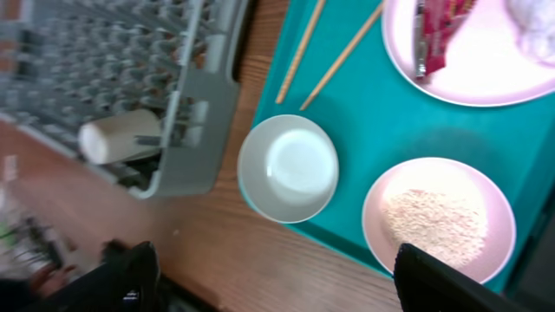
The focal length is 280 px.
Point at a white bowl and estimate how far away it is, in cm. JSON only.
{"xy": [288, 165], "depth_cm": 35.7}
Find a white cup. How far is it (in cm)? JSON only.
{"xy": [108, 144], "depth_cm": 35.6}
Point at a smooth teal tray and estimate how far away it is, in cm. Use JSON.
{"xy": [390, 126], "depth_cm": 30.9}
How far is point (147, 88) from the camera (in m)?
0.454
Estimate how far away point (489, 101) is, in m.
0.261
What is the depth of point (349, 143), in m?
0.329
